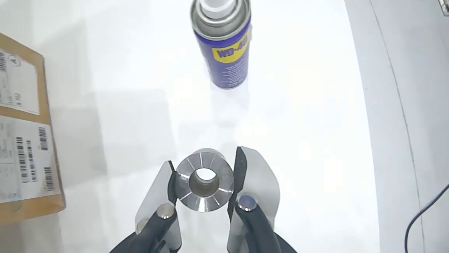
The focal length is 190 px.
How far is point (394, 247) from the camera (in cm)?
62.9
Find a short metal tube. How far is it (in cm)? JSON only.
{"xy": [204, 202], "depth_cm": 10.7}
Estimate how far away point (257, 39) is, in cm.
21.8
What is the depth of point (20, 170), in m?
0.211
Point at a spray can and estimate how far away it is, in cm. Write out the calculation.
Location: (223, 33)
Endpoints: (193, 30), (251, 30)
Apparent size = 251 - 193 = 58 px
Actual size ≈ 4.3 cm
Depth = focal length * actual size / apparent size = 190 * 4.3 / 58 = 14.1 cm
